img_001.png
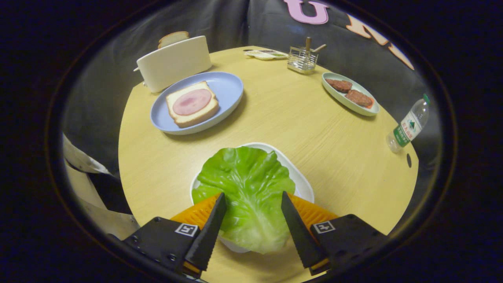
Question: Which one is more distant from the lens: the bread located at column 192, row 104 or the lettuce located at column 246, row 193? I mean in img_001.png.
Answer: The bread

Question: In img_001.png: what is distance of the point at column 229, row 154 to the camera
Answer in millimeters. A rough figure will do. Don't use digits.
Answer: One hundred fifty-eight millimetres

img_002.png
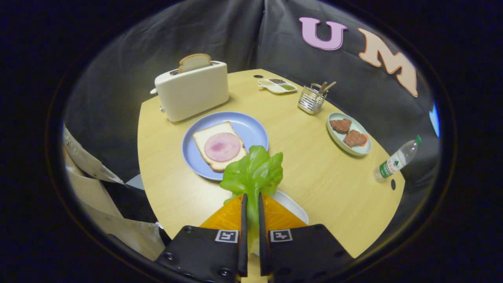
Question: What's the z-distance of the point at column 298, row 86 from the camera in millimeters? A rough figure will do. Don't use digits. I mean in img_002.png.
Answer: Five hundred ninety millimetres

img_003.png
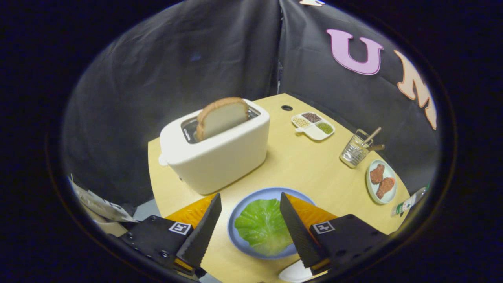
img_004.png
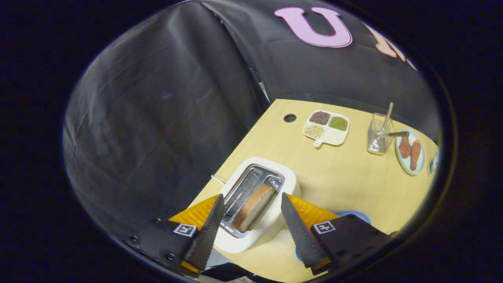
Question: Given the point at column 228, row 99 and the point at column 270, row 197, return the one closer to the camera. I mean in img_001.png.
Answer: The point at column 270, row 197

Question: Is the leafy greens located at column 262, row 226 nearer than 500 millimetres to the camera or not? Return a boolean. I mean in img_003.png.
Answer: True

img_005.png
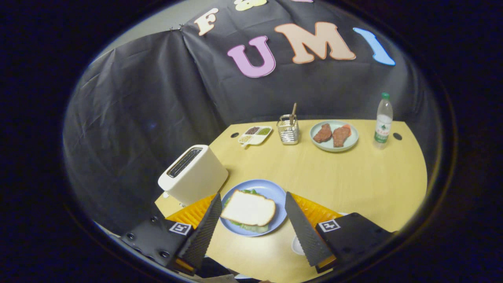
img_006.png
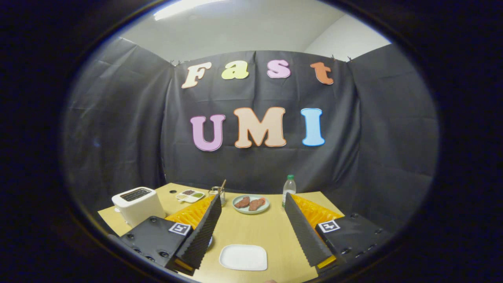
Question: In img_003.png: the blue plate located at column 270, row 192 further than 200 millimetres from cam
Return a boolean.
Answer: True

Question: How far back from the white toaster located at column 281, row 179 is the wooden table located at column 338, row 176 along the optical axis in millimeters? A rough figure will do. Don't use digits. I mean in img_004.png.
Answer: Ninety-eight millimetres

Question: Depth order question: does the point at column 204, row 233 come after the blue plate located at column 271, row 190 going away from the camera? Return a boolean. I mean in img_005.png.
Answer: False

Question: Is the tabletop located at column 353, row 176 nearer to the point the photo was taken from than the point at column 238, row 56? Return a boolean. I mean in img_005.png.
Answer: True

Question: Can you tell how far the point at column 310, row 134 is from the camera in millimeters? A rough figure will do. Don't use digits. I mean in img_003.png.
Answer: Four hundred twenty-eight millimetres

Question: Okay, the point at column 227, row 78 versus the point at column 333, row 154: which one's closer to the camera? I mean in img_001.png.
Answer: The point at column 333, row 154

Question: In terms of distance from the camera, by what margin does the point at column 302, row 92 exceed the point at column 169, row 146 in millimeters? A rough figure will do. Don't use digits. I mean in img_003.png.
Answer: Five hundred one millimetres

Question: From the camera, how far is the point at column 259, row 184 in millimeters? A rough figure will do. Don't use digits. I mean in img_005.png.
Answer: Three hundred seventy-nine millimetres

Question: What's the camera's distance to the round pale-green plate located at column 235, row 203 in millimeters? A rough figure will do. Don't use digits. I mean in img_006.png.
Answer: Six hundred twenty-seven millimetres

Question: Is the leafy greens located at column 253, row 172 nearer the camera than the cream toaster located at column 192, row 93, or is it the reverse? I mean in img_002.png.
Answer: The leafy greens

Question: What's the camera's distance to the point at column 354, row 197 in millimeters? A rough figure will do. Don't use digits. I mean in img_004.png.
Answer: Two hundred thirty-six millimetres

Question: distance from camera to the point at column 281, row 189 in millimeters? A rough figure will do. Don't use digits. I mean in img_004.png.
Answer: One hundred eighty-eight millimetres

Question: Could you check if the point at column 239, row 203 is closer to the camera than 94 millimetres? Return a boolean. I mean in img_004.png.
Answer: False

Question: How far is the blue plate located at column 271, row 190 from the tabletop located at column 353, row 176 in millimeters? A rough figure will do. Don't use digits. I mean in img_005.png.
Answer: Two hundred fifty-four millimetres

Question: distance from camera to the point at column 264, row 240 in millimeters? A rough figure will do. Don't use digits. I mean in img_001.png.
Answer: Ninety-nine millimetres

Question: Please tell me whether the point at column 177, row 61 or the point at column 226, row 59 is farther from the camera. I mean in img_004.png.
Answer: The point at column 226, row 59

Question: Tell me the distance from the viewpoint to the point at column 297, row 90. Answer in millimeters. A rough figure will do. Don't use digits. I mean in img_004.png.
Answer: Six hundred three millimetres

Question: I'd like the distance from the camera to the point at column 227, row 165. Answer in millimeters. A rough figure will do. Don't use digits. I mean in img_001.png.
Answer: One hundred fifty-three millimetres

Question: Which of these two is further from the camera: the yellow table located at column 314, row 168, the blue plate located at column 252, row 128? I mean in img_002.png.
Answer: The blue plate

